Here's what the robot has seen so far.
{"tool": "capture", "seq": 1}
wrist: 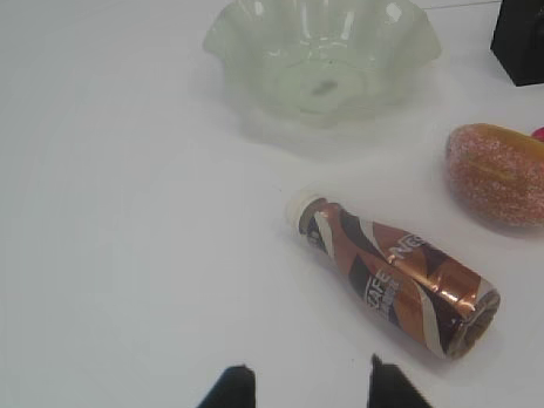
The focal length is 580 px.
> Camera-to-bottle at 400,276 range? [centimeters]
36.5 centimeters.
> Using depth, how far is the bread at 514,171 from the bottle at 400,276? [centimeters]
13.0 centimeters.
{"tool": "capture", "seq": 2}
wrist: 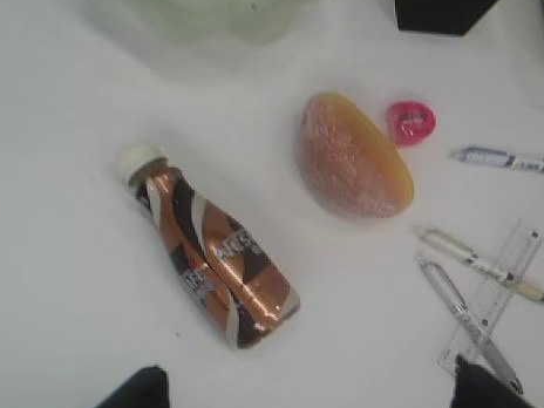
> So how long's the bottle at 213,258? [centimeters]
15.9 centimeters.
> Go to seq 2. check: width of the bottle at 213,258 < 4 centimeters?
No.
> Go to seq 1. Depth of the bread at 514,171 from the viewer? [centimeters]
42.1 centimeters.
